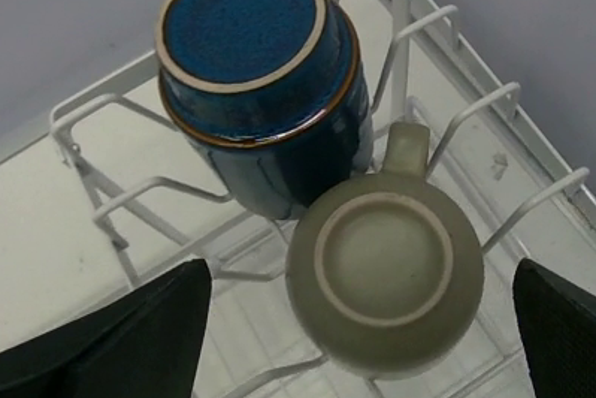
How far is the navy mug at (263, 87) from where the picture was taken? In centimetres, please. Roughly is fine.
16 centimetres
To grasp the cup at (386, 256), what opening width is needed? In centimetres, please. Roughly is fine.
6 centimetres
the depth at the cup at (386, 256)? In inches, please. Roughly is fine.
7 inches
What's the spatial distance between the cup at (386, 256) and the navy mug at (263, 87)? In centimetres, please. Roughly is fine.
6 centimetres
